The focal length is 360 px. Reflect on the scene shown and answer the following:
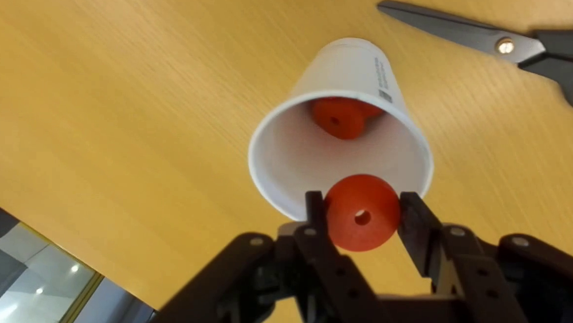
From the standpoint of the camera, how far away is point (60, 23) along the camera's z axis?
11.12 inches

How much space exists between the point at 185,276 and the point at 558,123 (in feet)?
1.393

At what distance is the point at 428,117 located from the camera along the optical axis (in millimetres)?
267

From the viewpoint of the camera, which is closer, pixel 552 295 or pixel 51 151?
pixel 552 295

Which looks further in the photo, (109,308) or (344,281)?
(109,308)

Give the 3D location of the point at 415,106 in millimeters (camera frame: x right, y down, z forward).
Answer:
(95, -41, 263)

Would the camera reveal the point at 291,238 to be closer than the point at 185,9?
Yes

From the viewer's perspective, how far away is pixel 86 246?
46.7 cm

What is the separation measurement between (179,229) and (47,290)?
8.840ft

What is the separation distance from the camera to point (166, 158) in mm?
346

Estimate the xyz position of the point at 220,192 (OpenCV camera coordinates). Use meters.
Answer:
(-0.065, 0.031, 0.359)

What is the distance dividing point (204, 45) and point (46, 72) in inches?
5.91

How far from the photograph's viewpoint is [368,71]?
18.5 centimetres

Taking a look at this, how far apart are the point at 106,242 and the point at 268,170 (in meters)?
0.347

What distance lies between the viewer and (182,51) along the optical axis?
275mm

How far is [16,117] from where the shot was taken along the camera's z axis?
0.354m

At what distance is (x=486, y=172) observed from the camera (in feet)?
0.934

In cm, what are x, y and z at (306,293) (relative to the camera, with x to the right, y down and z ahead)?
(0.6, 4.0, 10.8)

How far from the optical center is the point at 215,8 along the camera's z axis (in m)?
0.250

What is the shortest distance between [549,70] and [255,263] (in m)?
0.224

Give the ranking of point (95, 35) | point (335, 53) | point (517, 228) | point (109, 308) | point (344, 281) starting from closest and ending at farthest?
point (344, 281) → point (335, 53) → point (95, 35) → point (517, 228) → point (109, 308)

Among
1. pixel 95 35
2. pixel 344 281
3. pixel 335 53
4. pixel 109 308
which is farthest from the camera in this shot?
pixel 109 308

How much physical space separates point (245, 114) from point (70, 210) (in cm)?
27.1
